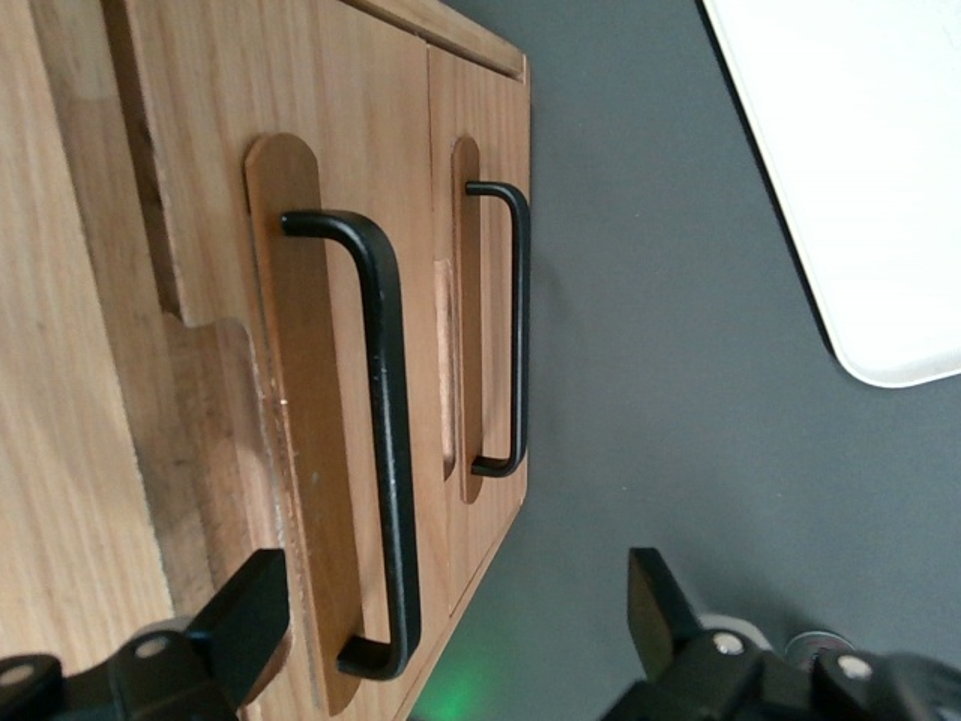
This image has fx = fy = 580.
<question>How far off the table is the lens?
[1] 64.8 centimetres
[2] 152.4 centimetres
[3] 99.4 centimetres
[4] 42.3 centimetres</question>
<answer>[4] 42.3 centimetres</answer>
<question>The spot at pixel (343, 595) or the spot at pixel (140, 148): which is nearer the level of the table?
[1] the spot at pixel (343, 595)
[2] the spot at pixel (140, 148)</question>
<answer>[1] the spot at pixel (343, 595)</answer>
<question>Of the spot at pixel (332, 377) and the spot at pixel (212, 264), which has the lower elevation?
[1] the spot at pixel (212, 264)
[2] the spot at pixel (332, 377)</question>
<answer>[2] the spot at pixel (332, 377)</answer>
